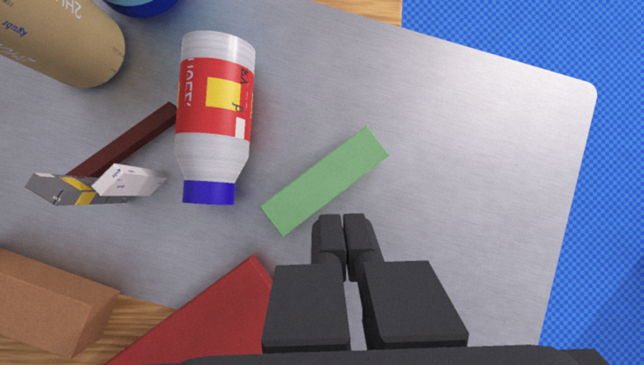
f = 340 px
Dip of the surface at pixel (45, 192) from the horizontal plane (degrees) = 0
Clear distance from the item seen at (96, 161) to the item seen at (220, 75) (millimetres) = 7
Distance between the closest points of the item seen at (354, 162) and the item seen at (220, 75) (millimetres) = 16
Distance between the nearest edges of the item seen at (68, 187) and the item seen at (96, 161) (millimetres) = 6
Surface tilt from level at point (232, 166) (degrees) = 59
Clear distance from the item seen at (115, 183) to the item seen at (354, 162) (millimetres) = 67
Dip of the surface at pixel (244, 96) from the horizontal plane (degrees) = 64
